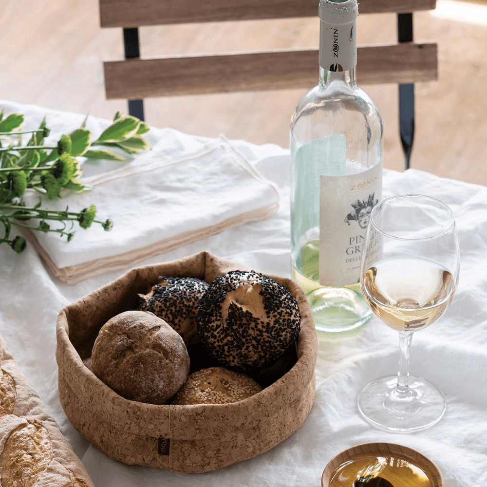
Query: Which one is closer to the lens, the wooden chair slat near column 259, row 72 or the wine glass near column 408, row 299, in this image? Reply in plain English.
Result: Between the wooden chair slat near column 259, row 72 and the wine glass near column 408, row 299, the one that comes first in depth is the wine glass.
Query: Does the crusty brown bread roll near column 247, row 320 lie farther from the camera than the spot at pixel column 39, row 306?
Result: No.
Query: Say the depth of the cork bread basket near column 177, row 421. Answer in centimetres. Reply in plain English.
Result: The cork bread basket near column 177, row 421 appears at a camera distance of 71.7 cm.
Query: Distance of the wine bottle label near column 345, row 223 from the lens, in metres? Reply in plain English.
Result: The range from the camera to the wine bottle label near column 345, row 223 is 0.836 m.
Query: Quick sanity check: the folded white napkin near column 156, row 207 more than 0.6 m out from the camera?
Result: Yes.
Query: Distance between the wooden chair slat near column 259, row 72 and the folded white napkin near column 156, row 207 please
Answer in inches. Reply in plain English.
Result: The direct distance between the wooden chair slat near column 259, row 72 and the folded white napkin near column 156, row 207 works out to 16.0 in.
